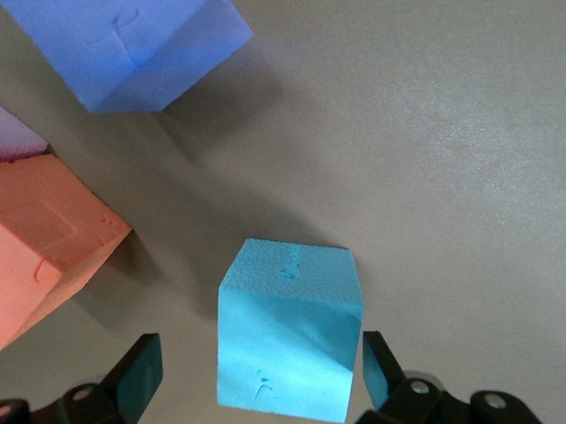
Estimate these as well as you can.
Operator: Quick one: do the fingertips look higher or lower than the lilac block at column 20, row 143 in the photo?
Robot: The fingertips are lower in the photo.
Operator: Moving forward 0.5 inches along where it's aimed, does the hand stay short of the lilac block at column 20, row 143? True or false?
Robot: True
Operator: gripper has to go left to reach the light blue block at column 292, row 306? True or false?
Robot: False
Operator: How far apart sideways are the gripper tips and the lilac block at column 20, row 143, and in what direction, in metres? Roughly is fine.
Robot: Roughly 0.13 metres left.
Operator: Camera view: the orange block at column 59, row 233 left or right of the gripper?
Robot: Should be left.
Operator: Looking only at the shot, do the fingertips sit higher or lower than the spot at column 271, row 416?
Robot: The fingertips are higher in the shot.
